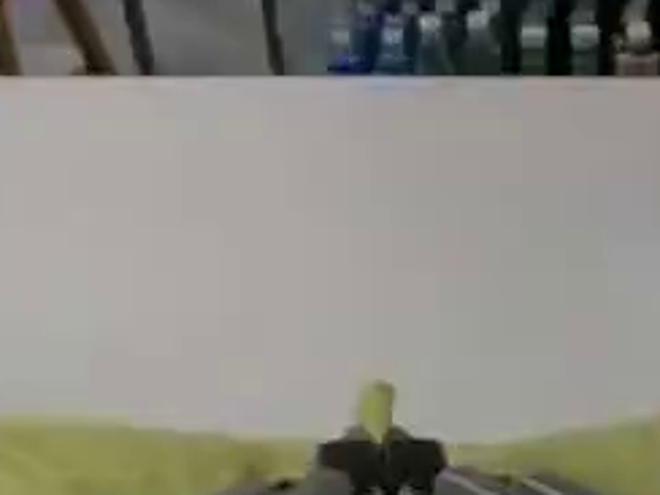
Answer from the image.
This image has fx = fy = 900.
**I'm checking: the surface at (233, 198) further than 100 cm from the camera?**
no

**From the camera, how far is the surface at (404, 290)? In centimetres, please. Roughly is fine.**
39 cm

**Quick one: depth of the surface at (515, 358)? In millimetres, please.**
344 mm

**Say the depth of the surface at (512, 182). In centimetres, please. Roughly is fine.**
47 cm

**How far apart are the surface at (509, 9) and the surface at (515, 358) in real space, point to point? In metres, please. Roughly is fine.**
1.14 m

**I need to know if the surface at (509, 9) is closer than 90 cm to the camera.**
no

